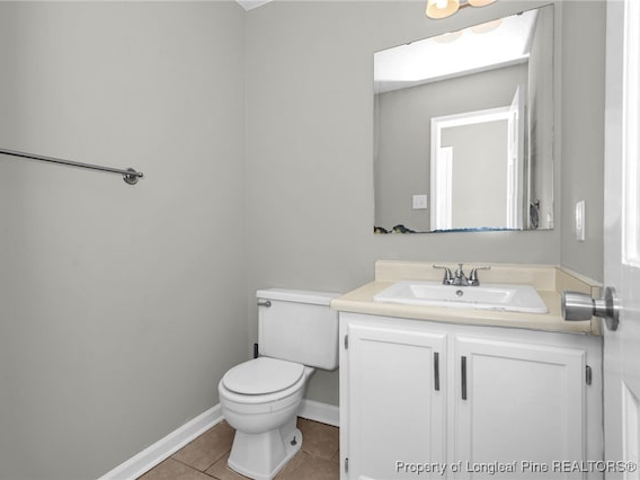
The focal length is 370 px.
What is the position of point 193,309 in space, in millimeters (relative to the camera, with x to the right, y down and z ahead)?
(-660, 360, 1906)

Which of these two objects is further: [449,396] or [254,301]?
[254,301]

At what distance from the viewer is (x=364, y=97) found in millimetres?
1927

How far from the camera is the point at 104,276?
149 cm

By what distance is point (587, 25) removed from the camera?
1222mm

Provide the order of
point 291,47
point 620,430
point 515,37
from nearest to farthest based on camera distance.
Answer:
point 620,430 → point 515,37 → point 291,47

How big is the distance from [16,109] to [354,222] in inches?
57.5

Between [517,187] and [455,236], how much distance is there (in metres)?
0.33

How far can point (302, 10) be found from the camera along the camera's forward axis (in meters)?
2.08

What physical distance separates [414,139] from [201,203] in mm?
1143

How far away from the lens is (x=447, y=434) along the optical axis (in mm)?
1233

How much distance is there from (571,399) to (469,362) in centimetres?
28

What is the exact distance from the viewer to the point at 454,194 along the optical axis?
1.76 metres

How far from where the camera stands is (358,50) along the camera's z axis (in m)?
1.94

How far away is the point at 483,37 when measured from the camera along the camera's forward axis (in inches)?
66.1

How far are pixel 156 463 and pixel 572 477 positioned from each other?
164 centimetres

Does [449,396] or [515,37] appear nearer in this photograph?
[449,396]

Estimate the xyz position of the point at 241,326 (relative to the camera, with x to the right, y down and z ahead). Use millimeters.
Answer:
(-479, 525, 2241)

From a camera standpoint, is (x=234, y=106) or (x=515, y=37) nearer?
(x=515, y=37)

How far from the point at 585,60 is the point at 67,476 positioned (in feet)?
7.68

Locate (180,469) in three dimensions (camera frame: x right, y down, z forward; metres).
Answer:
(-0.63, 1.04, 1.66)

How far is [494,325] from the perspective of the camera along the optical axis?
114 cm

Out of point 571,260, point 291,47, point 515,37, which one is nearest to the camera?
point 571,260
